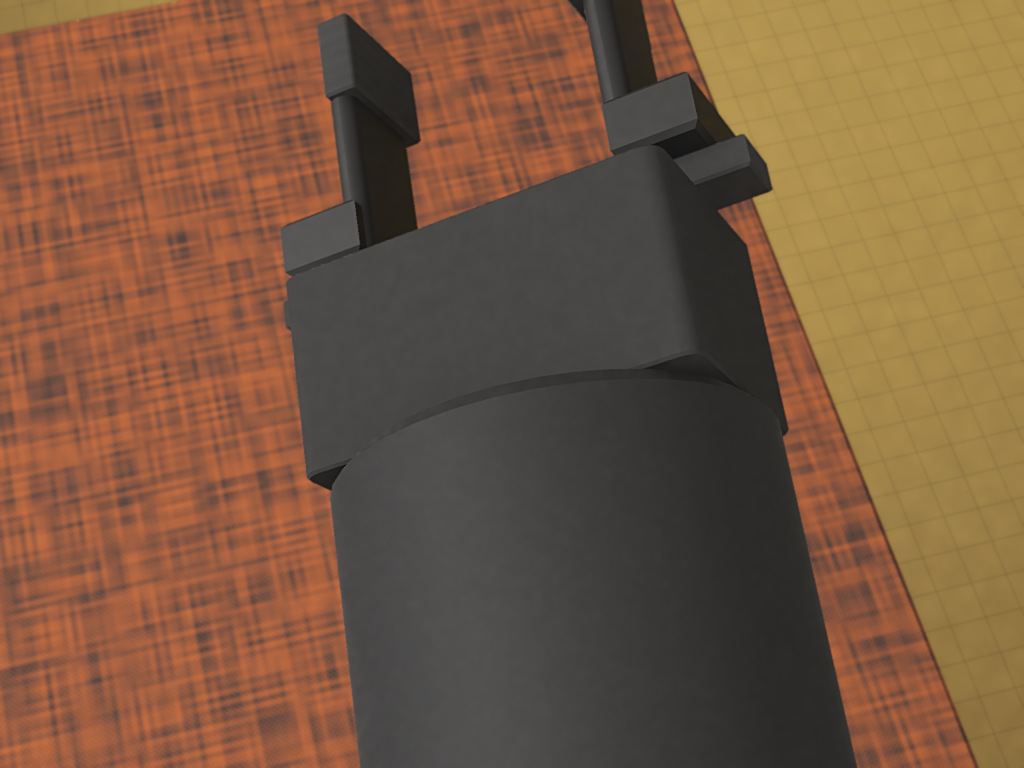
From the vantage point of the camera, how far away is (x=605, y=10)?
0.290 m

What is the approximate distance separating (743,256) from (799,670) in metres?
0.082

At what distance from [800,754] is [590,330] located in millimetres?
69

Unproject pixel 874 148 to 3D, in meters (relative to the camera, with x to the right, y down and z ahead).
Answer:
(0.319, -0.207, 1.507)

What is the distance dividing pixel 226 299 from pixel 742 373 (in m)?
0.354

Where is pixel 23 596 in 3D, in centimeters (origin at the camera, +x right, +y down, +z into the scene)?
(-15.4, 6.7, 54.1)

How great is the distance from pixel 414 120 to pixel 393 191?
0.022 m

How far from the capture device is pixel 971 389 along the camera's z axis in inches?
54.84

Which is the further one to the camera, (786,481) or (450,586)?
(786,481)

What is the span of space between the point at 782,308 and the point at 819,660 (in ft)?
1.172

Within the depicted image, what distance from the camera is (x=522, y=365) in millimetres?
262

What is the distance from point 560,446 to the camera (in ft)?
0.796

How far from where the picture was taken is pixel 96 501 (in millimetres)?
557

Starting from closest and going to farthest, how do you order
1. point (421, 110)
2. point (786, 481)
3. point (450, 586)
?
point (450, 586)
point (786, 481)
point (421, 110)

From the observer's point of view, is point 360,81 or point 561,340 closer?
point 561,340

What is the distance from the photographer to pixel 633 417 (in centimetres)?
24.5

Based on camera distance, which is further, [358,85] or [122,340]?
[122,340]

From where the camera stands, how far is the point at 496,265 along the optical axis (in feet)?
0.883

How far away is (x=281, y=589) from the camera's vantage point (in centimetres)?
54.3

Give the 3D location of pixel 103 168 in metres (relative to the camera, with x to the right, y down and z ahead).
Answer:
(-0.148, -0.078, 0.620)

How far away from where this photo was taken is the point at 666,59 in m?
0.648

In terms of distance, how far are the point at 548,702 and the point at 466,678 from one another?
13 mm

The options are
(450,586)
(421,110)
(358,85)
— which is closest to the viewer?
(450,586)
